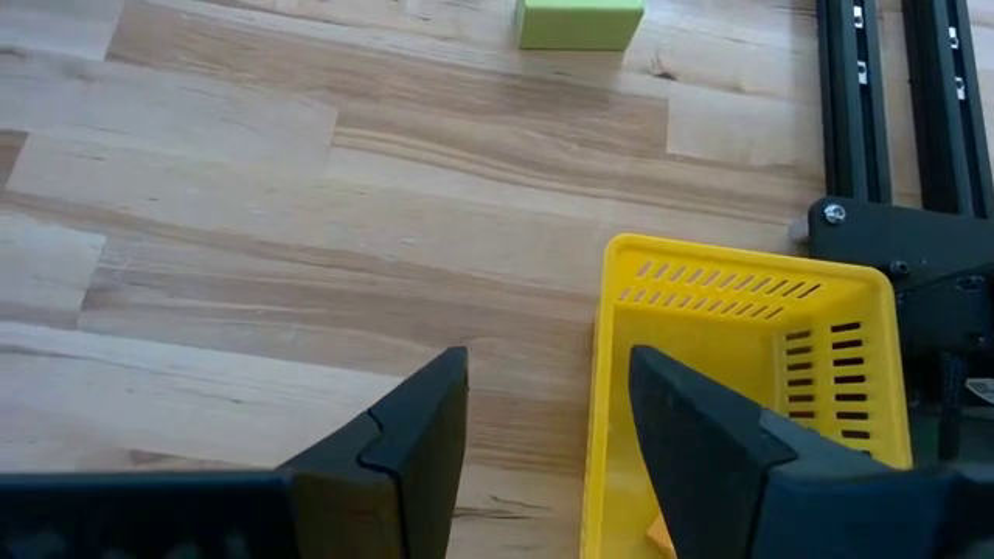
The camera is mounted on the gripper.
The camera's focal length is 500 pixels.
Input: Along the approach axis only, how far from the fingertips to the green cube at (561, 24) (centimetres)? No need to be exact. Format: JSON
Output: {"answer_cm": 19}
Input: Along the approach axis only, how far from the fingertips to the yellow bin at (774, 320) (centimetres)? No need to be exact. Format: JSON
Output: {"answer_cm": 12}
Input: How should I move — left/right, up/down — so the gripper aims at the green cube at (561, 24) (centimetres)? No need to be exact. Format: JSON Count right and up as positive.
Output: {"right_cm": 2, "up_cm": 9}
